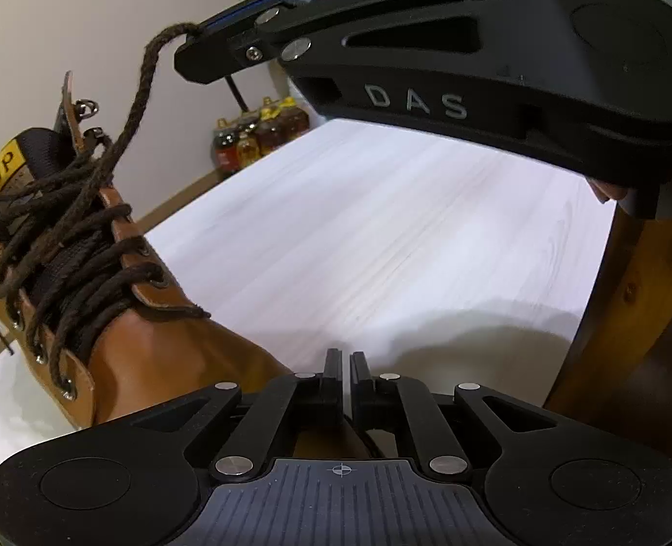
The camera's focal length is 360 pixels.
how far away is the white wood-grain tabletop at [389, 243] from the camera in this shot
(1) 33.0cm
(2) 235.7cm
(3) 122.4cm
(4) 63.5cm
1
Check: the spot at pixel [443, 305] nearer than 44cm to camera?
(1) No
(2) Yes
2
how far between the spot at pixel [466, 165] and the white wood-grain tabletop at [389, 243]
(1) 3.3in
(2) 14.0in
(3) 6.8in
3
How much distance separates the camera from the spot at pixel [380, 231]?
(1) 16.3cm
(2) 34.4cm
2
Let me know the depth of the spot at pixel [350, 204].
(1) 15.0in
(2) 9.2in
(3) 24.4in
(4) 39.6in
1
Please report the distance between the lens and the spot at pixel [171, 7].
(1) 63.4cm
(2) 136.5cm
2
